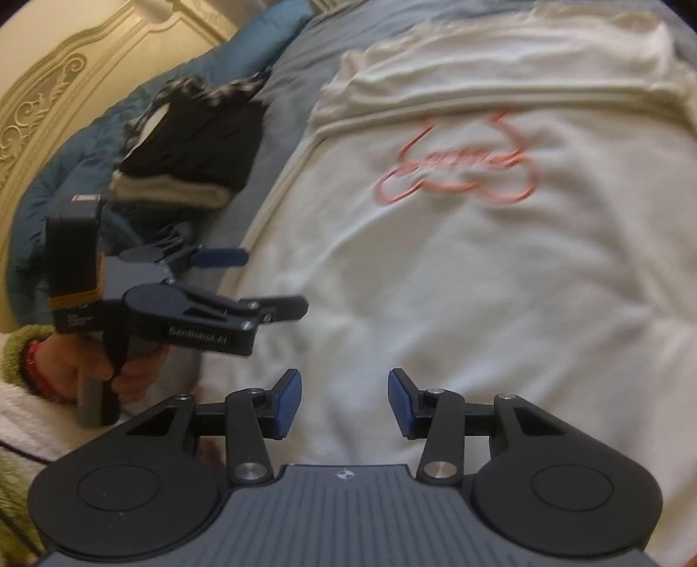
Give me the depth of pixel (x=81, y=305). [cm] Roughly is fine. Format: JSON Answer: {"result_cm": 14}
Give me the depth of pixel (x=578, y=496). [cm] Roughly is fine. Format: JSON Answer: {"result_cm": 4}
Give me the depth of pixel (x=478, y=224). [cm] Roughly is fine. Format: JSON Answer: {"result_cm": 20}
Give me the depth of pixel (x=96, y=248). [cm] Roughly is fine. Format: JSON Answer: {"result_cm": 14}
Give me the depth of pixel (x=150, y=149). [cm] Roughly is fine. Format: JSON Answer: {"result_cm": 44}
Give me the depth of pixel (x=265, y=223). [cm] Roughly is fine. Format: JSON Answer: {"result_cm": 35}
